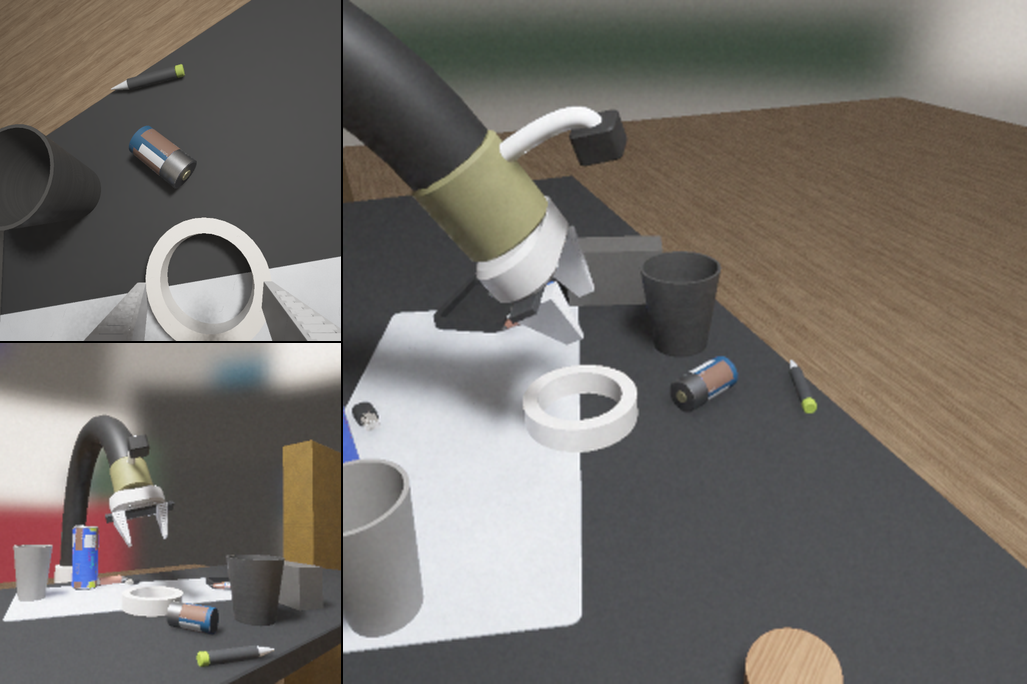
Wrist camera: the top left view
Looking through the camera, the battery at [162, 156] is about 23.2 cm away.
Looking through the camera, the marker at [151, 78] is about 27.9 cm away.
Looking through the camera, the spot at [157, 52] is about 115.4 cm away.
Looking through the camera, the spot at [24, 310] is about 26.7 cm away.
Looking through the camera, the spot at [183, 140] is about 26.6 cm away.
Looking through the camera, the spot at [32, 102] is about 127.4 cm away.
